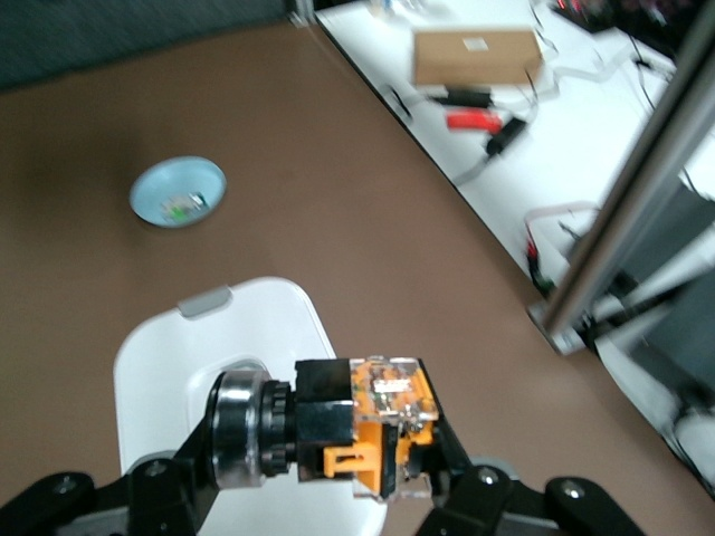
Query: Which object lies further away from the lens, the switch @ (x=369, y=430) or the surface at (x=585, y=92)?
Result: The surface at (x=585, y=92)
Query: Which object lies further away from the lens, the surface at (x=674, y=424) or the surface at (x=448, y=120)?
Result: The surface at (x=448, y=120)
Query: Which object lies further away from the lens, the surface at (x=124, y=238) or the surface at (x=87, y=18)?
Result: The surface at (x=87, y=18)
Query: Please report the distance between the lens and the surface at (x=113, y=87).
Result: 115.8cm
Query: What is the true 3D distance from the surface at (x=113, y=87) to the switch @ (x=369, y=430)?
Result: 134.7cm
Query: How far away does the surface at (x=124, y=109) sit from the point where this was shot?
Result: 109.1cm
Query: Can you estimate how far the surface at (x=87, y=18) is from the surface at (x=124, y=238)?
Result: 75.1cm
